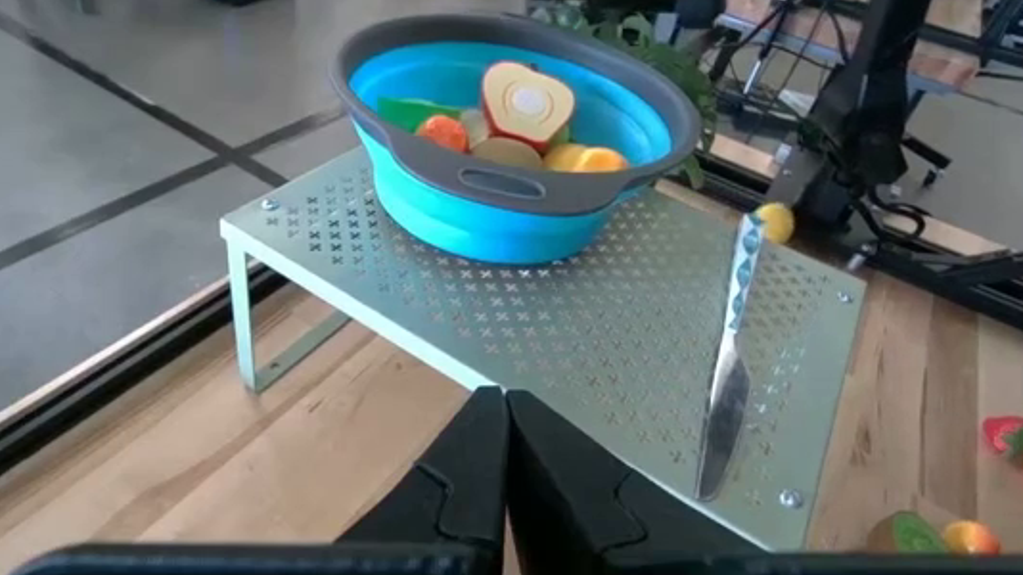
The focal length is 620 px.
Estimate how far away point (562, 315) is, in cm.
32.2
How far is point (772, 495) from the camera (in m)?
0.26
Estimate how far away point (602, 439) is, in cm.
26.7
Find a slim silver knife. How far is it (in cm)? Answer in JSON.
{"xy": [730, 376], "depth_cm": 30.2}
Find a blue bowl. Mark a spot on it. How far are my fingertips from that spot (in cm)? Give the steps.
Where the fingertips would meet: pixel (499, 426), depth ≈ 11.0 cm
Blue bowl: pixel (508, 196), depth ≈ 24.8 cm
Forward = object depth - fingertip depth = 24.8 - 11.0 = 13.8 cm
Right of the fingertips ≈ 1.6 cm
Down from the fingertips ≈ -6.7 cm
Total distance = √(forward² + right² + down²) = √(13.8² + 1.6² + (-6.7)²) = 15.4 cm
